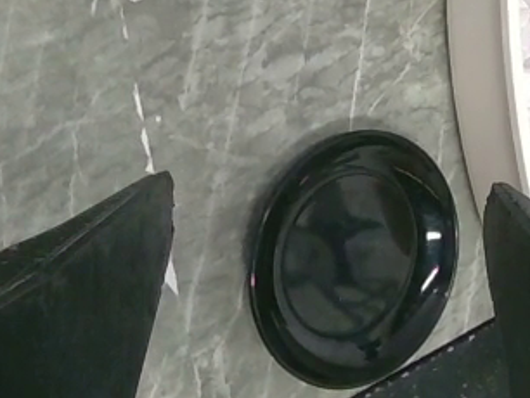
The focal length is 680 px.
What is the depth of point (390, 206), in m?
0.41
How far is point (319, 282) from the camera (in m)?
0.39
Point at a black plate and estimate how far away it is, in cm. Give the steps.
Position in the image: (354, 232)
Edge pixels: (353, 132), (353, 386)
Apparent span = 386 - 132 = 254 px
Real span ~ 14.8 cm
Depth = focal length * real span / apparent span = 680 * 14.8 / 254 = 39.6 cm
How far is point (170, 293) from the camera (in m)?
0.34
